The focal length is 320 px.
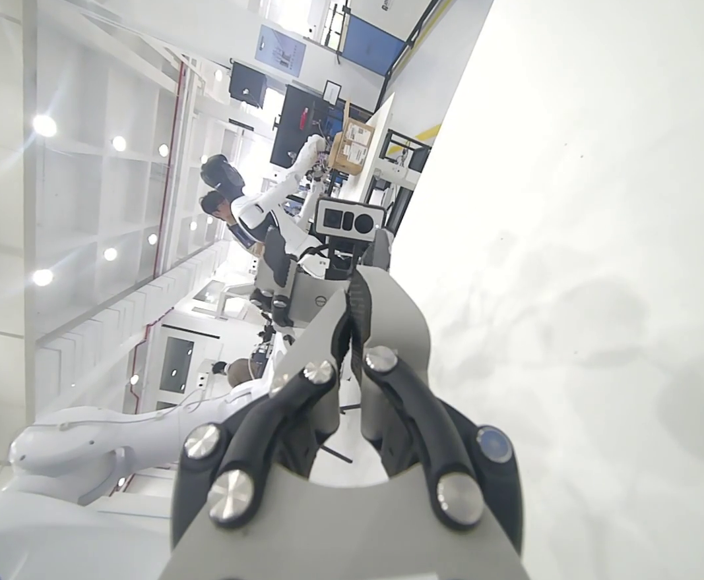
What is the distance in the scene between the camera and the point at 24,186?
154.61 inches

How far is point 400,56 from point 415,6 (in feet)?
3.225

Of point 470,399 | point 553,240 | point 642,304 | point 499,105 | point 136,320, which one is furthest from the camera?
point 136,320

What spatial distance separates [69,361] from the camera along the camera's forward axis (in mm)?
4877

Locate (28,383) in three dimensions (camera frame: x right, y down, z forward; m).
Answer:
(-4.886, 1.431, 4.502)

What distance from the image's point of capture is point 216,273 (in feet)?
21.366

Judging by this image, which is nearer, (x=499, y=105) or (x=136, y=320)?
(x=499, y=105)

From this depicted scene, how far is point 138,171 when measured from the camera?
5385 millimetres

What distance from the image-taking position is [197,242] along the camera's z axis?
21.034 ft

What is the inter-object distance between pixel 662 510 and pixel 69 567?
448 millimetres

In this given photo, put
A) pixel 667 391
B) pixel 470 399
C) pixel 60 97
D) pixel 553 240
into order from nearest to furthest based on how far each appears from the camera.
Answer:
1. pixel 667 391
2. pixel 553 240
3. pixel 470 399
4. pixel 60 97

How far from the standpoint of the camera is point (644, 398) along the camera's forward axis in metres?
0.155

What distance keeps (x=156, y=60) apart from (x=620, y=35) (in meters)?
7.387

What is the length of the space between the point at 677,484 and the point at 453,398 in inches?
6.91

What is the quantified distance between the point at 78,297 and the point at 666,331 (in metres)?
6.767

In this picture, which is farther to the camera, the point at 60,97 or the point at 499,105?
the point at 60,97

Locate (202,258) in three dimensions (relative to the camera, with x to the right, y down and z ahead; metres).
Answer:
(-3.067, -0.675, 6.224)

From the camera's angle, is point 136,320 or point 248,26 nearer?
point 248,26

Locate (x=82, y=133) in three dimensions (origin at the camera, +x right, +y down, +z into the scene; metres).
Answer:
(-4.178, -2.440, 4.669)

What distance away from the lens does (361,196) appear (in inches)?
60.75

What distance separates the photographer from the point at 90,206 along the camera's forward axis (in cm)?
483.8

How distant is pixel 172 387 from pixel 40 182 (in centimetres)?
406.2

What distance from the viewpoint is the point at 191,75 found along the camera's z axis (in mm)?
5434
